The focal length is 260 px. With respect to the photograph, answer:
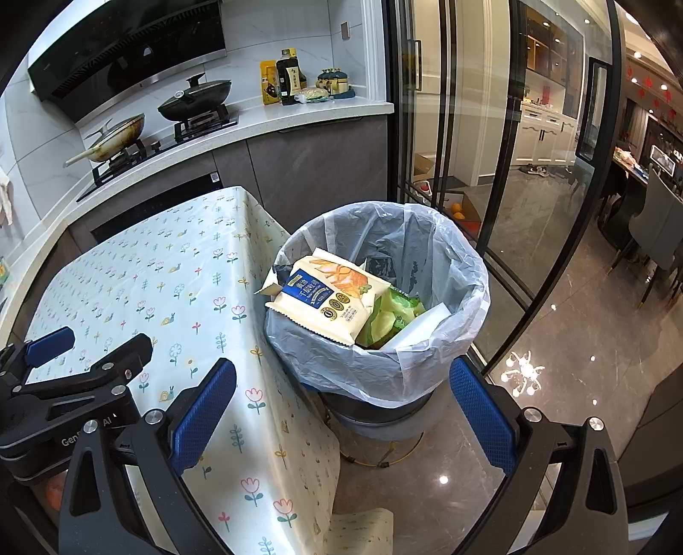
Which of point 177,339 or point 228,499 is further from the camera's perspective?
point 177,339

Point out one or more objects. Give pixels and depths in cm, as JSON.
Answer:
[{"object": "bin", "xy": [427, 384], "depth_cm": 26.5}, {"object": "liner", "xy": [427, 239], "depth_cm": 36.5}]

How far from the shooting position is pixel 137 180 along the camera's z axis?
2.058 feet

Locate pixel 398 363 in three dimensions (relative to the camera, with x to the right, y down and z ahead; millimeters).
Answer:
(48, 68, 224)

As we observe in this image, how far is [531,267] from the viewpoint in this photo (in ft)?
1.842

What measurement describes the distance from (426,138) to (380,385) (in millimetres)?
848

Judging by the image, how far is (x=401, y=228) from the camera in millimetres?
380

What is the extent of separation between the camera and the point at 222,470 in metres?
0.156

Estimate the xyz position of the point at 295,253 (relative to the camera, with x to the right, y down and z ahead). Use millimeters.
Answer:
(-63, -44, 342)

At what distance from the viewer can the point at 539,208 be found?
47.5 centimetres

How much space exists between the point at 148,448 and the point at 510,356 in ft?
3.995

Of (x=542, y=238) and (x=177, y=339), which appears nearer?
(x=177, y=339)

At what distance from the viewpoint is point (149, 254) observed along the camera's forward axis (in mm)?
365

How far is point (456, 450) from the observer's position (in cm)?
74.4

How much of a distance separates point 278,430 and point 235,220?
1.064ft

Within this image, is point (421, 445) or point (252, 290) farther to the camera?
point (421, 445)

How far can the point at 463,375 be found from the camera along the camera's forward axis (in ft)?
0.308

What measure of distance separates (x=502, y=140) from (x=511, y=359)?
875 mm
